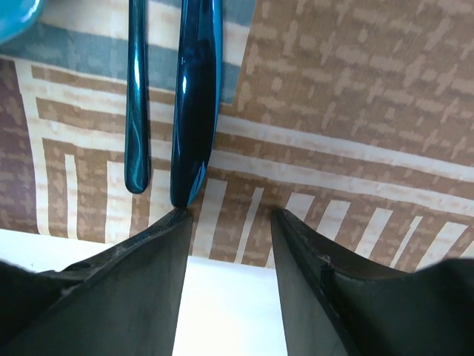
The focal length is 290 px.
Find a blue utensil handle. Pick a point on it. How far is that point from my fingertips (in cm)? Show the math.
Where the fingertips would meet: pixel (230, 212), depth ≈ 14.9 cm
Blue utensil handle: pixel (200, 52), depth ≈ 10.4 cm
Ahead = object depth - fingertip depth = 10.4 - 14.9 = -4.5 cm
Right of the fingertips ≈ -1.0 cm
Down from the fingertips ≈ -6.3 cm
Distance = sqrt(ahead^2 + right^2 + down^2) = sqrt((-4.5)^2 + (-1.0)^2 + (-6.3)^2) = 7.8 cm
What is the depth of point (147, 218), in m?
0.149
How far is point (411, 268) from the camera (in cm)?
17.0
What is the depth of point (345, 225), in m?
0.155
